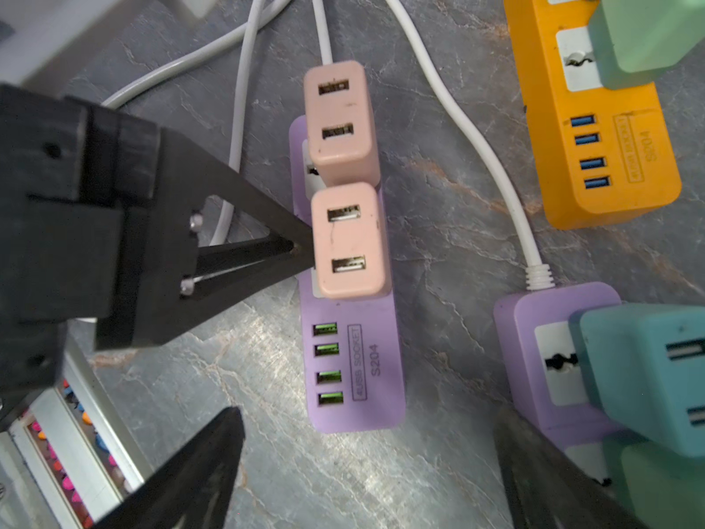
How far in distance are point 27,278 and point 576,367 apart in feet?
0.619

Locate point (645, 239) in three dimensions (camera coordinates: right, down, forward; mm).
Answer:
(166, -13, 160)

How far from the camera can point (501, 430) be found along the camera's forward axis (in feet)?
0.287

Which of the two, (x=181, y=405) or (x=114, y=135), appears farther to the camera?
(x=181, y=405)

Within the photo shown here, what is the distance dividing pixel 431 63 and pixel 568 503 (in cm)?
20.8

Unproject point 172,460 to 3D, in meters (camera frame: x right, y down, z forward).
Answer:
(-0.040, 0.041, 0.070)

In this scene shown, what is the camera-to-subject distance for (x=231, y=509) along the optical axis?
7.13 inches

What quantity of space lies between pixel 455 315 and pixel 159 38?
291 mm

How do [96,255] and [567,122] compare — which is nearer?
[96,255]

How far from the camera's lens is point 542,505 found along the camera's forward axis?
7.0 centimetres

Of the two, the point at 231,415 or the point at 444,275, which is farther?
the point at 444,275

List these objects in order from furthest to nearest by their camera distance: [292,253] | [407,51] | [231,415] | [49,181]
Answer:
[407,51] > [292,253] > [231,415] > [49,181]

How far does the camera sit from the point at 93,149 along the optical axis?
0.077 meters

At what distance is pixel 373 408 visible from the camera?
0.145 m

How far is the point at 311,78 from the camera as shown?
12.1 centimetres

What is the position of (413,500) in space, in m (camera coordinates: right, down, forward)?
(0.034, 0.121, 0.166)

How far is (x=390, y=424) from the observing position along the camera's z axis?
143 millimetres

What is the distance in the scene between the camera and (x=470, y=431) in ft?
0.539

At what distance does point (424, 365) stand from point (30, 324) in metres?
0.159

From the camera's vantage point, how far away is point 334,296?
0.110 m

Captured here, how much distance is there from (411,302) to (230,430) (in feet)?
0.384

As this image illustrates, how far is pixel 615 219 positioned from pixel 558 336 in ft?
0.242

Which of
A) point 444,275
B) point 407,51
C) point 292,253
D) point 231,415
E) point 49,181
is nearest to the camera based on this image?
point 49,181
